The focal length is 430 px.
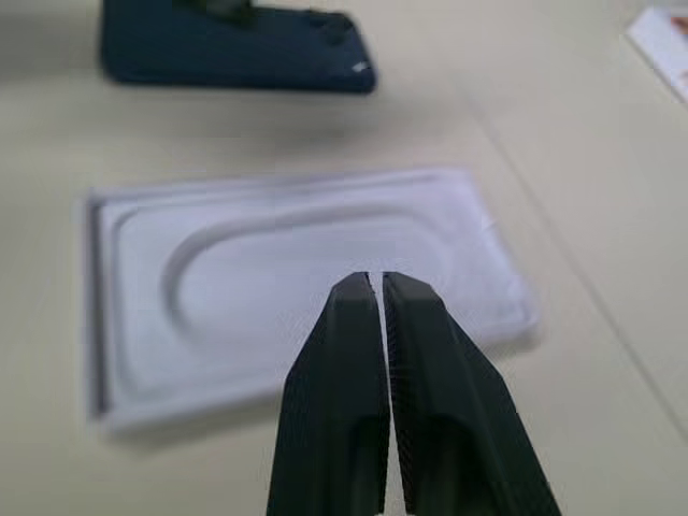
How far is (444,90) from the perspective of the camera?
305 mm

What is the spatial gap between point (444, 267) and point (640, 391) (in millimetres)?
112

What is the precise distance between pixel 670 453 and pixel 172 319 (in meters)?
0.226

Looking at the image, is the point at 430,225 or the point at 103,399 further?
the point at 430,225

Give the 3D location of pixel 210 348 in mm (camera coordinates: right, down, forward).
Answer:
(-49, 35, 163)

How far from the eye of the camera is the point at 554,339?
20.7 cm

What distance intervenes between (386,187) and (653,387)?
0.167 m

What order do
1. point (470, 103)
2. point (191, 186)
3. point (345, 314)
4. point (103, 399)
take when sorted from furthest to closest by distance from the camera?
point (470, 103) → point (191, 186) → point (103, 399) → point (345, 314)

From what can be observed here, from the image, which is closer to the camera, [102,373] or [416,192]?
[102,373]

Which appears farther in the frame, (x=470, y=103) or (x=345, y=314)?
(x=470, y=103)

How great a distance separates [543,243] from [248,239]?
16.5 centimetres

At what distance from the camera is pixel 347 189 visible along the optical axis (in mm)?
227

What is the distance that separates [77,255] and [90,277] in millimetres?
12

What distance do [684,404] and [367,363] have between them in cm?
22.4

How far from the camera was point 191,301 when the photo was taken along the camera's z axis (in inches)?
6.73

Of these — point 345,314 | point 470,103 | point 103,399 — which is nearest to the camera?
point 345,314

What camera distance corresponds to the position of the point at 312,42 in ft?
0.894

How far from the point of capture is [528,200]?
25.9cm

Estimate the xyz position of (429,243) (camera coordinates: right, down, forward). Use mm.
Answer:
(47, -7, 220)

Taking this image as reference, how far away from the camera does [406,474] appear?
0.066m

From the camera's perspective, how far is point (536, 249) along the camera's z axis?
0.779ft

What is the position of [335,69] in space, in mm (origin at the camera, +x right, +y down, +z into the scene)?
(-2, -119, 266)

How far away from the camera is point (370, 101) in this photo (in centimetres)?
27.9
